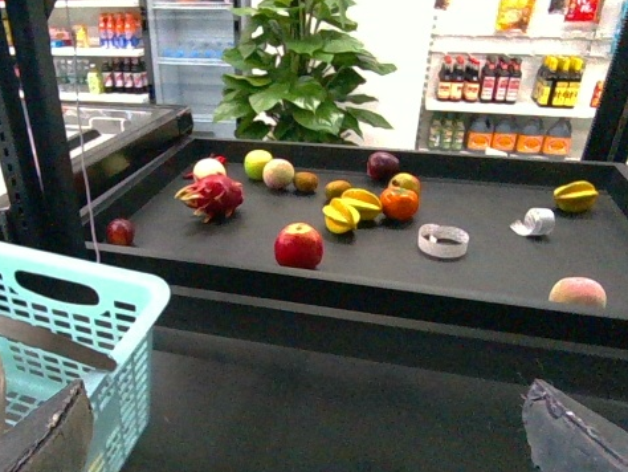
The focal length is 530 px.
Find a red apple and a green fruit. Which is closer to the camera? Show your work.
Red apple: at (297, 241), depth: about 97.8 cm
Green fruit: at (256, 161), depth: about 140.0 cm
Depths: 97.8 < 140.0
Closer: red apple
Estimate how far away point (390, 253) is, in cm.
104.7
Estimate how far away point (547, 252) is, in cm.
103.6
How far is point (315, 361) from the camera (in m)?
0.768
